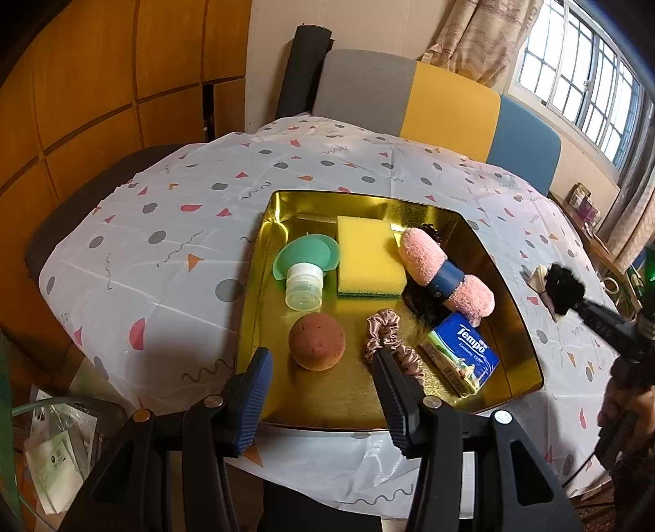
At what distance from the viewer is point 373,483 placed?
155mm

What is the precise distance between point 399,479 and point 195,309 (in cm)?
25.0

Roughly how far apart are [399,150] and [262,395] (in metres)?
0.694

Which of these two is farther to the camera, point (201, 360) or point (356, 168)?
point (356, 168)

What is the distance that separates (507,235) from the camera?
43.3 centimetres

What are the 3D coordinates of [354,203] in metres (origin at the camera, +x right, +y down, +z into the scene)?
(0.044, -0.111, 0.326)

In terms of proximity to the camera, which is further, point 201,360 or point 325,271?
point 325,271

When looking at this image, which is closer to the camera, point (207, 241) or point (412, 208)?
point (207, 241)

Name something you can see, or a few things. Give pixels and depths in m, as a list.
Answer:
- yellow sponge [369,262]: 0.254 m
- gold tray [508,295]: 0.229 m
- tissue pack [461,356]: 0.196 m
- pink rolled cloth [446,278]: 0.231 m
- brown ball [316,342]: 0.174 m
- green-capped bottle [305,270]: 0.237 m

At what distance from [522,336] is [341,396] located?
19.8 cm

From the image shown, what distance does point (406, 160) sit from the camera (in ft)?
1.855

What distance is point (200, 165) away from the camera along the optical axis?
44.8 centimetres

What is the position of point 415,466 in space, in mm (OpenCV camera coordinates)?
(79, 153, 162)

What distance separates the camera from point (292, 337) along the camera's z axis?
0.619 ft

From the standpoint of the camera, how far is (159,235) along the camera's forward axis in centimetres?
30.4

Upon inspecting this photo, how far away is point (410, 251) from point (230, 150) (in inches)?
19.41

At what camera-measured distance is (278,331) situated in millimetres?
231

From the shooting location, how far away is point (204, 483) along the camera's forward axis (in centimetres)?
4.2
